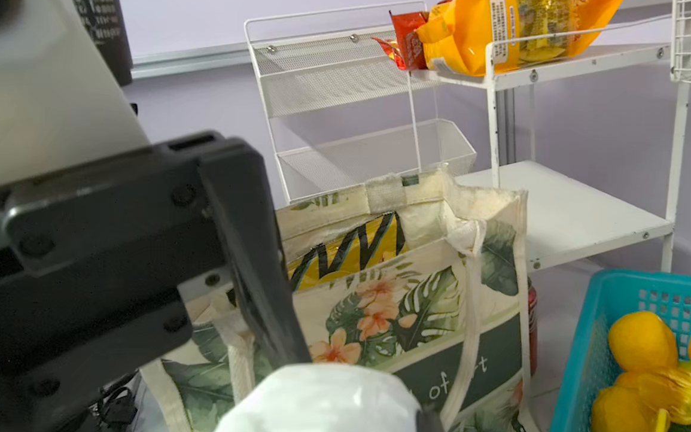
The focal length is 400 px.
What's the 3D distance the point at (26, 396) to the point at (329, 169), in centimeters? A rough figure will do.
62 centimeters.

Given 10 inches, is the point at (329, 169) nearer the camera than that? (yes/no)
No.

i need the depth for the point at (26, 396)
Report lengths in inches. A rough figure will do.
6 inches.

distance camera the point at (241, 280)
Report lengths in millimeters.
133 millimeters.

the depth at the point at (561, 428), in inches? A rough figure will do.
11 inches.

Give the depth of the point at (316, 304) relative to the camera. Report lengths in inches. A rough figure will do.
11 inches.

